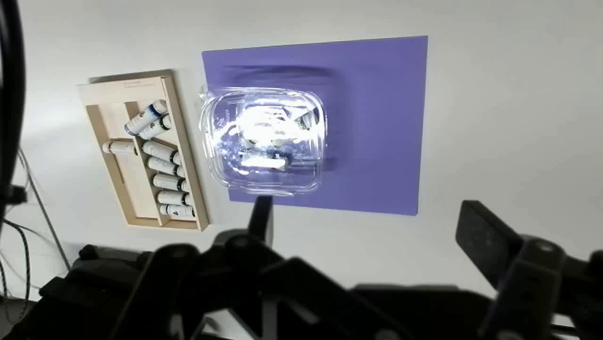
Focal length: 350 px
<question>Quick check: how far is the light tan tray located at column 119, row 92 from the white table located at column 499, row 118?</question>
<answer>Best guess: 58.0 centimetres.</answer>
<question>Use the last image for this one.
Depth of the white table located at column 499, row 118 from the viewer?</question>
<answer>45.3 centimetres from the camera.</answer>
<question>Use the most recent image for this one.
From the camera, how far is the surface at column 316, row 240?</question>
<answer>I'd say 61.8 centimetres.</answer>
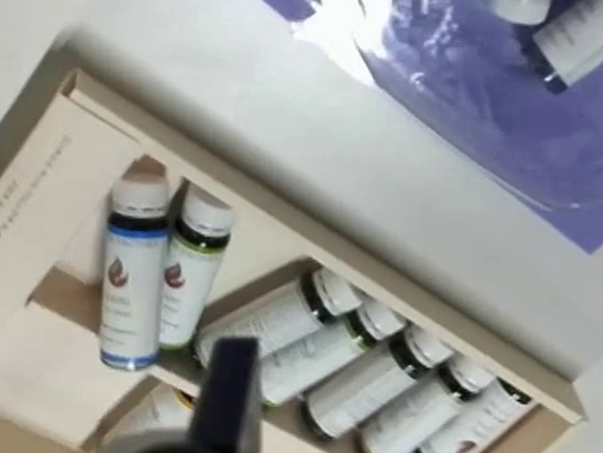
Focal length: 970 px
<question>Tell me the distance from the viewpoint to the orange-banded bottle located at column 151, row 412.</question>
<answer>Its depth is about 44.6 centimetres.</answer>
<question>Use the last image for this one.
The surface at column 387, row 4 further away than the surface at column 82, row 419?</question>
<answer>No</answer>
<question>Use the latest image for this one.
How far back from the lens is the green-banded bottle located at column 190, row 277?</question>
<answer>The depth is 40.0 centimetres.</answer>
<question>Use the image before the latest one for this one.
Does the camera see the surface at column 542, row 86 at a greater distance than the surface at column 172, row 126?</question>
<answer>No</answer>
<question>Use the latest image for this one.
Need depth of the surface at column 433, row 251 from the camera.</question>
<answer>I'd say 43.2 centimetres.</answer>
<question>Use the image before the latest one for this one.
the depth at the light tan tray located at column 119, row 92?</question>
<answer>57.6 centimetres or so.</answer>
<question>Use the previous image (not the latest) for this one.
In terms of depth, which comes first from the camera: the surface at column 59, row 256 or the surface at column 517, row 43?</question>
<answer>Going with the surface at column 517, row 43.</answer>
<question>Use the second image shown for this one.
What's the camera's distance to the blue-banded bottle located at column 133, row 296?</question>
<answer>It's roughly 38.9 centimetres from the lens.</answer>
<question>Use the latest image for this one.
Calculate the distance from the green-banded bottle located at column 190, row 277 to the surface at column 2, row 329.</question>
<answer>Around 8.1 centimetres, point to point.</answer>
